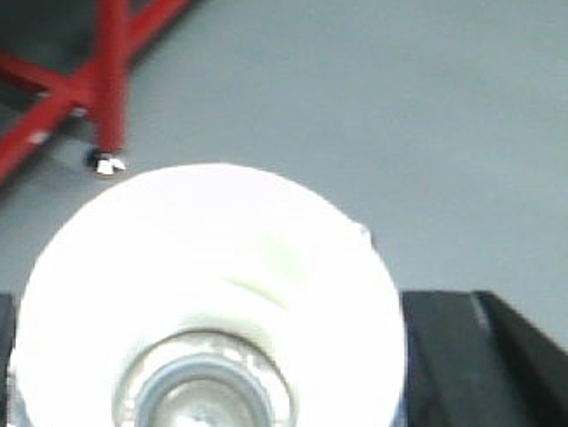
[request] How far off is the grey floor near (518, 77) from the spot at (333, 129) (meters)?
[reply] 0.49 metres
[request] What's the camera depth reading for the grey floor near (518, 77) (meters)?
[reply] 2.00 metres
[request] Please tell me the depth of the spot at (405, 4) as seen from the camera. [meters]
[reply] 2.13 metres
